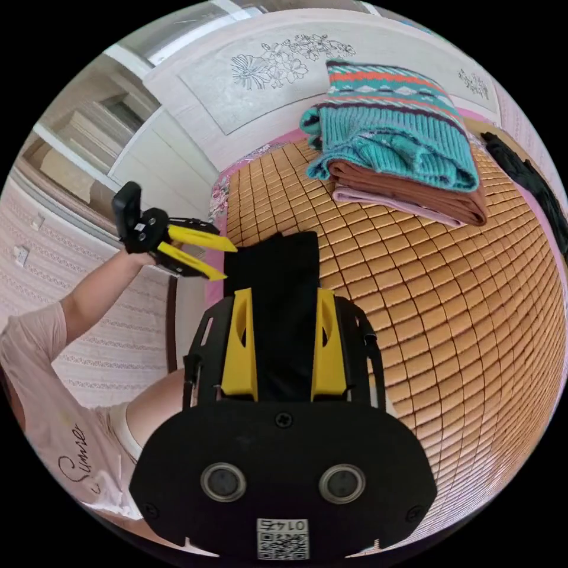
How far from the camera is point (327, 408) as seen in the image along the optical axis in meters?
0.046

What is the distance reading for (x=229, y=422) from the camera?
4.2cm
